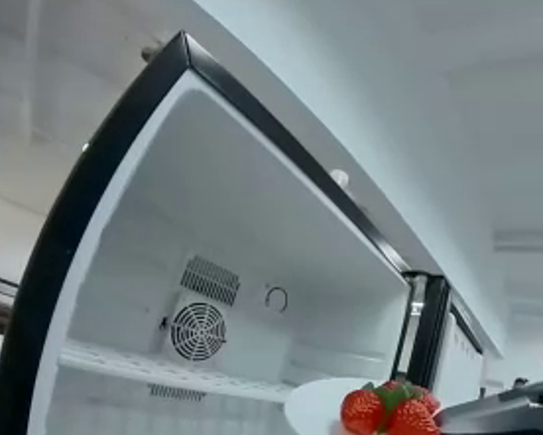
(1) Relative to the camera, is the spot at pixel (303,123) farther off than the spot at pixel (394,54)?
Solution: no
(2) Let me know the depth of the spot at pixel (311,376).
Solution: approx. 16.8 inches
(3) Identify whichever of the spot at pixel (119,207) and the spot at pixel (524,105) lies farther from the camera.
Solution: the spot at pixel (524,105)
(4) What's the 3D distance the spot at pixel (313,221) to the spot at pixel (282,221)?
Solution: approx. 1.5 inches
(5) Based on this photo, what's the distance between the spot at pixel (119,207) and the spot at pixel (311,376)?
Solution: approx. 14.3 inches
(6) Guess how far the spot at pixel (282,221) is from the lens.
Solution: approx. 13.6 inches
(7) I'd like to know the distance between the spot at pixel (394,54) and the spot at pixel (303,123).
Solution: approx. 44.4 inches
